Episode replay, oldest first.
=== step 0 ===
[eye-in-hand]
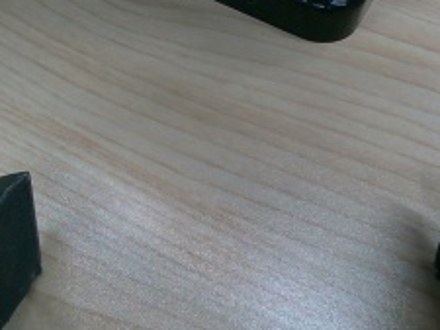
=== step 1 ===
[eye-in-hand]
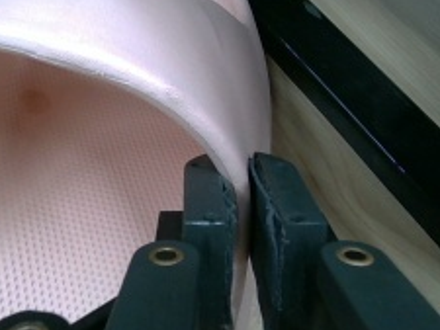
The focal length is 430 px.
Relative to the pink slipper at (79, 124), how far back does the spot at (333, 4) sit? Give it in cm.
4.9
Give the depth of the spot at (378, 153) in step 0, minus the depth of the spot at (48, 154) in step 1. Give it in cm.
-4.3
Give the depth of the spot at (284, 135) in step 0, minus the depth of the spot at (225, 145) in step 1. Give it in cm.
2.3
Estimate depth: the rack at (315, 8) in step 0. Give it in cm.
11.8
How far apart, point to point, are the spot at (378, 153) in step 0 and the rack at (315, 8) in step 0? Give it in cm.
4.3
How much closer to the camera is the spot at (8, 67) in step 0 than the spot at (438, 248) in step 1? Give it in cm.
4.0
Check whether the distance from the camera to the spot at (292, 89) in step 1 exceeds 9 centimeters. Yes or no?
yes
